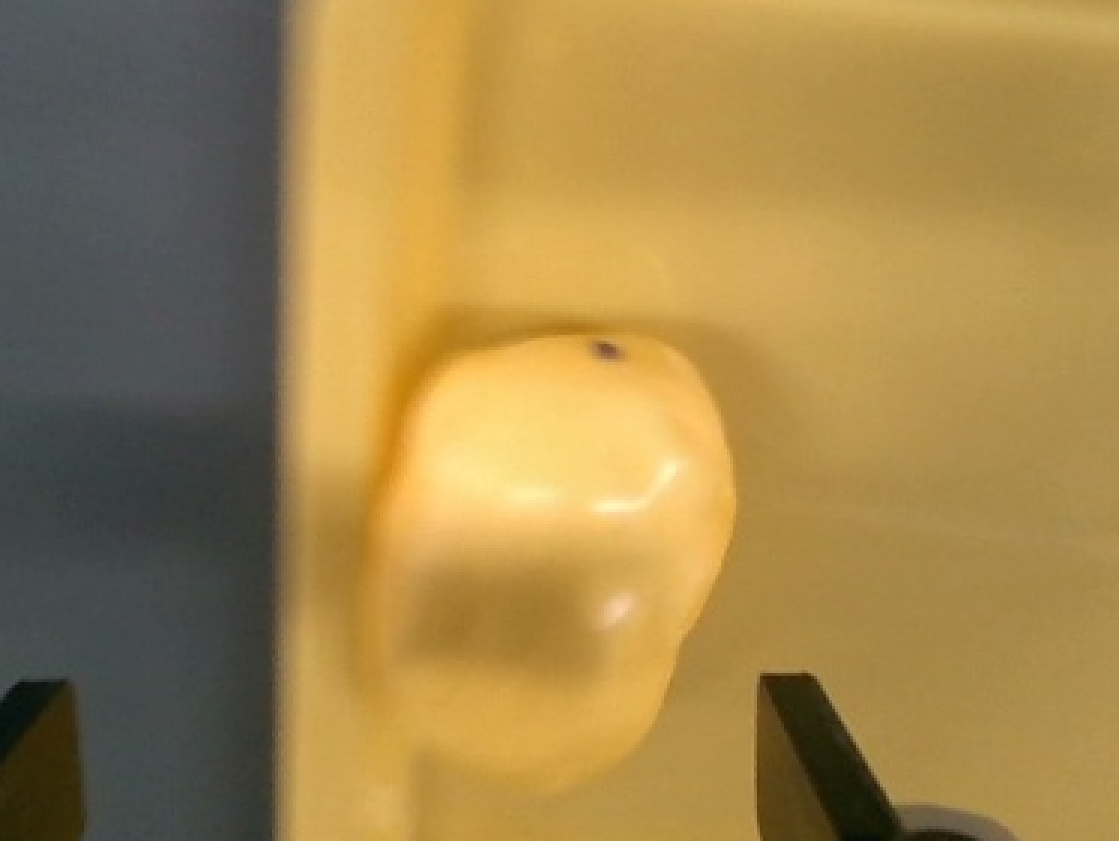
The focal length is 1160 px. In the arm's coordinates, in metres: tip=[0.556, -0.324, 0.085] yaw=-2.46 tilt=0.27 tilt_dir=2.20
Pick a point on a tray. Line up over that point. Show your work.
Tray: pixel (1024, 187)
Where the gripper would land: (436, 608)
Offset right in the image ≈ 0.109 m
Offset up in the image ≈ 0.062 m
Image right, in the arm's axes = (cos(yaw), sin(yaw)) = (cos(-2.46), sin(-2.46)) = (-0.777, -0.630)
Image up, in the arm's axes = (-sin(yaw), cos(yaw)) = (0.630, -0.777)
Move = offset right × image right + offset up × image up = 0.109 × (-0.777, -0.630) + 0.062 × (0.630, -0.777) = (-0.046, -0.117) m
Target = tip + move = (0.556, -0.324) + (-0.046, -0.117) = (0.510, -0.441) m
Distance to move = √((-0.046)² + (-0.117)²) = 0.126 m
Lined up already (within 0.02 m)? 0.126 ≥ 0.02, so no
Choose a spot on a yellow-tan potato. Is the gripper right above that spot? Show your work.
Yellow-tan potato: pixel (558, 552)
Where the gripper would land: (436, 608)
Offset right in the image ≈ 0.021 m
Offset up in the image ≈ 0.011 m
Image right, in the arm's axes = (cos(yaw), sin(yaw)) = (cos(-2.46), sin(-2.46)) = (-0.777, -0.630)
Image up, in the arm's axes = (-sin(yaw), cos(yaw)) = (0.630, -0.777)
Move = offset right × image right + offset up × image up = 0.021 × (-0.777, -0.630) + 0.011 × (0.630, -0.777) = (-0.009, -0.022) m
Target = tip + move = (0.556, -0.324) + (-0.009, -0.022) = (0.547, -0.346) m
Distance to move = √((-0.009)² + (-0.022)²) = 0.024 m
Lined up (within 0.02 m)? 0.024 ≥ 0.02, so no
